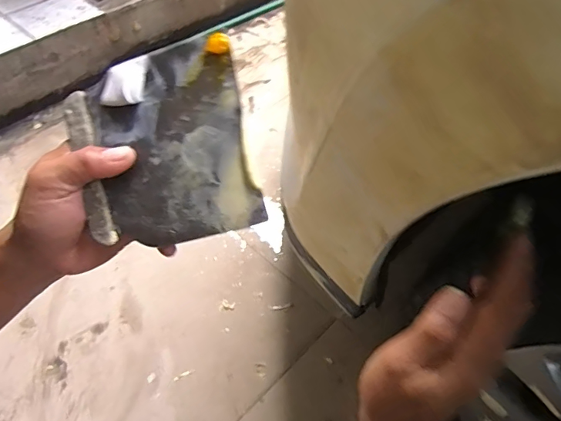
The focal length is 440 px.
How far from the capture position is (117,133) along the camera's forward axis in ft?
0.890

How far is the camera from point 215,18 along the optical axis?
4.798 ft

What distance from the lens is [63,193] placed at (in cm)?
25.8

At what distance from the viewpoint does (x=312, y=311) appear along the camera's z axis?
80.1 cm

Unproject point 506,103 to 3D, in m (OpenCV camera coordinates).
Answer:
(0.126, -0.060, 0.254)

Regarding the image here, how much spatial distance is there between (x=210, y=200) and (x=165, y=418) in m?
0.553

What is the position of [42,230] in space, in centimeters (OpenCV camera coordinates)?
(-14.8, 1.3, 26.5)

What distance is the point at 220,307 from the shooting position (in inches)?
31.82

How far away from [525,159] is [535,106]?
3.5cm

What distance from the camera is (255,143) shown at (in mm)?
1130

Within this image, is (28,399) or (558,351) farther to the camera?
(28,399)

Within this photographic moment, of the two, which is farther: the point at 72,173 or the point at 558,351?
the point at 558,351

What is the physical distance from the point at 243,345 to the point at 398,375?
1.759 feet

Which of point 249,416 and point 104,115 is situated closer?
point 104,115

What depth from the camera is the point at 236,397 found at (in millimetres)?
704

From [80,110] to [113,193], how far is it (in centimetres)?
5.8

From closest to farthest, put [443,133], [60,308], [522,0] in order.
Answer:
[522,0], [443,133], [60,308]

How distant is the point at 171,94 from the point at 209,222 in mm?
82

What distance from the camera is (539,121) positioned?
0.246m

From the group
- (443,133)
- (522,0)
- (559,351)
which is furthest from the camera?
(559,351)

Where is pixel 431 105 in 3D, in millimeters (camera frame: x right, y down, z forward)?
(99, -69, 295)

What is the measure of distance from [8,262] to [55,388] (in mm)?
522

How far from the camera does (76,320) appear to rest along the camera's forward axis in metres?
0.775
